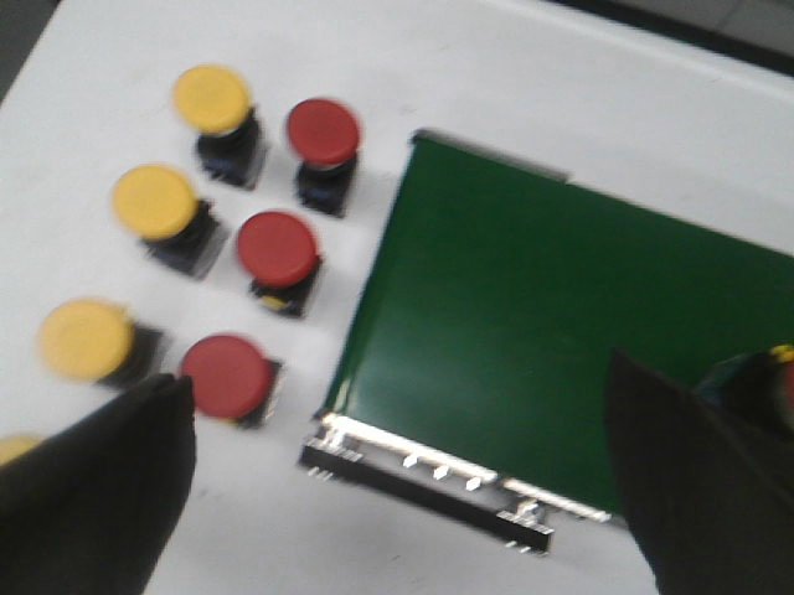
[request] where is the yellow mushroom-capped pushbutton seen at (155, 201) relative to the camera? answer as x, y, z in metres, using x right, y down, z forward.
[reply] (-0.113, -0.033, 0.286)
